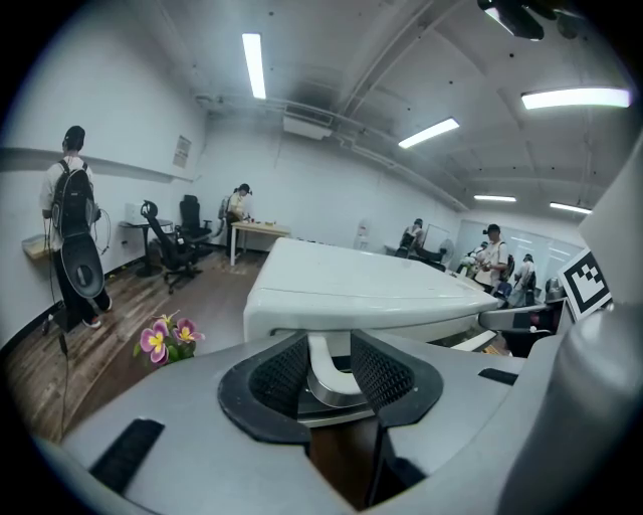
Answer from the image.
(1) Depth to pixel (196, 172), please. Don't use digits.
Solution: nine feet
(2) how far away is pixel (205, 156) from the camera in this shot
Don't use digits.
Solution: eight feet
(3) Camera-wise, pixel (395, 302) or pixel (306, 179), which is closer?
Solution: pixel (395, 302)
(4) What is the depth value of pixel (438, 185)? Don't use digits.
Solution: twelve feet
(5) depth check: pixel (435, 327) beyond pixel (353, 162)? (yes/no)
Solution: no
